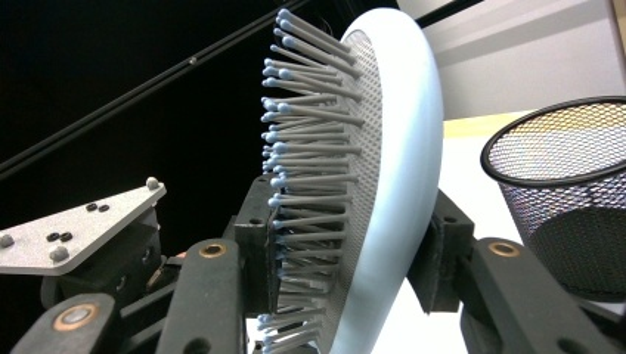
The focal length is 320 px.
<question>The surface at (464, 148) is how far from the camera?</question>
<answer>About 17.0 inches.</answer>
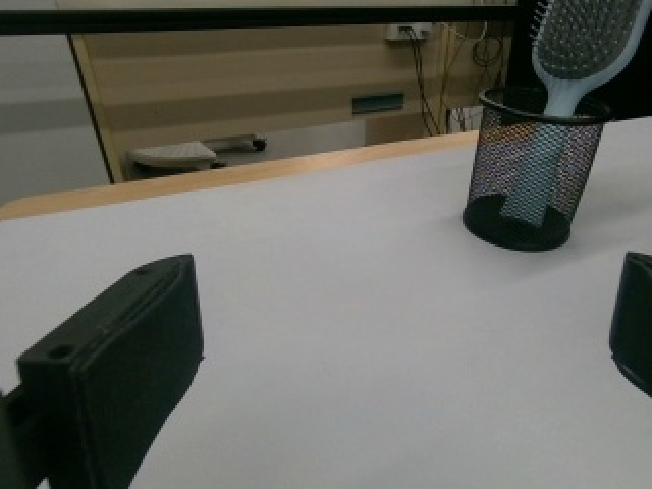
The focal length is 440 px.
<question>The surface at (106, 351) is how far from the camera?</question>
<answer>About 2.5 inches.</answer>
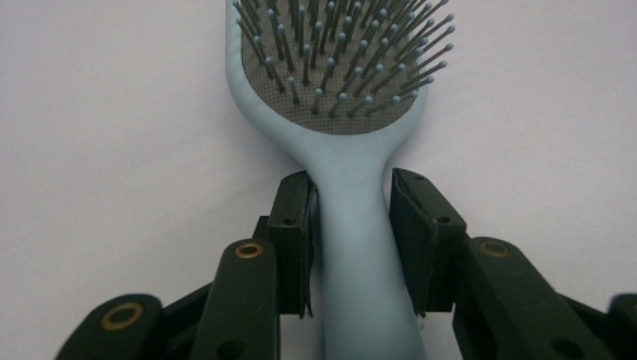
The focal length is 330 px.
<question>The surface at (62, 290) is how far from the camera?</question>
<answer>About 4.4 inches.</answer>
